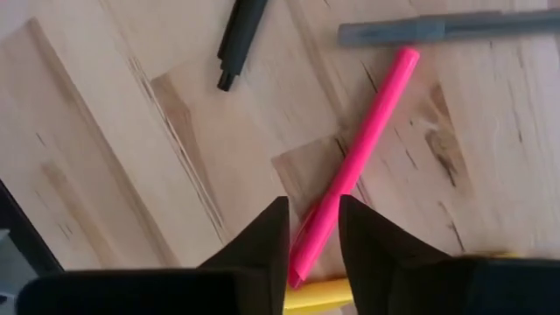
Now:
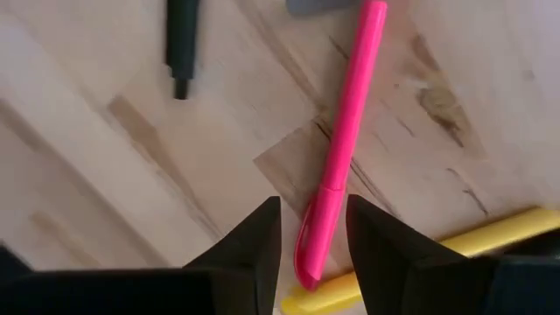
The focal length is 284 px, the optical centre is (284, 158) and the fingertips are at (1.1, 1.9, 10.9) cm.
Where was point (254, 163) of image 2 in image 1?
[271, 161]
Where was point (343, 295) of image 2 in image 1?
[323, 298]
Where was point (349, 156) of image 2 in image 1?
[358, 173]
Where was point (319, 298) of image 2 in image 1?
[300, 298]
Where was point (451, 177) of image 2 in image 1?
[440, 211]
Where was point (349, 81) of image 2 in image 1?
[373, 109]
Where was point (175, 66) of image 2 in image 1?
[228, 61]
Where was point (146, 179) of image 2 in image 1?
[167, 155]
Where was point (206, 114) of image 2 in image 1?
[241, 108]
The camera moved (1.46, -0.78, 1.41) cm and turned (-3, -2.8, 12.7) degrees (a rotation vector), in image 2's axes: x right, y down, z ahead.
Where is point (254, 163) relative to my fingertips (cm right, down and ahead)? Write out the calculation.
Same point in image 1: (271, 161)
Lens distortion: small
With the camera's turn undone = (271, 161) rotated by (3, 2.8, -12.7) degrees = (284, 147)
Shift in x = 284 - 254 = 30 px
Pixels from centre = 284 - 284 = 0 px
Depth = (focal length * move right - pixels from centre * move ahead) / shift = (284 * 1.46 - 0 * 1.41) / 30 = (414.64 - 0) / 30 = 414.64 / 30 = 13.8 cm
Right of the camera = (x - centre x) * depth / focal length = (254 - 284) * 13.8 / 284 = -1.5 cm
Down from the camera = (y - centre y) * depth / focal length = (163 - 158) * 13.8 / 284 = 0.2 cm
Offset = (right, down, depth) - fingertips = (-1.5, 0.2, 13.8) - (1.1, 1.9, 10.9) = (-2.6, -1.7, 2.9) cm
Would closing now pinch that exact spot? no
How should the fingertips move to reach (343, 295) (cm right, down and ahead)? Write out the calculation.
Same point in image 1: (323, 298)
Lens distortion: small
With the camera's turn undone = (323, 298) rotated by (3, 2.8, -12.7) degrees = (364, 268)
Shift in y = 268 - 295 = -27 px
Pixels from centre = 268 - 158 = 110 px
Depth = (focal length * move down - pixels from centre * move ahead) / shift = (284 * (-0.78) - 110 * 1.41) / (-27) = (-221.52 - 155.1) / (-27) = -376.62 / (-27) = 13.9 cm
Right of the camera = (x - centre x) * depth / focal length = (343 - 284) * 13.9 / 284 = 2.9 cm
Down from the camera = (y - centre y) * depth / focal length = (295 - 158) * 13.9 / 284 = 6.7 cm
Offset = (right, down, depth) - fingertips = (2.9, 6.7, 13.9) - (1.1, 1.9, 10.9) = (1.8, 4.8, 3.0) cm
Would closing now pinch that exact spot? no
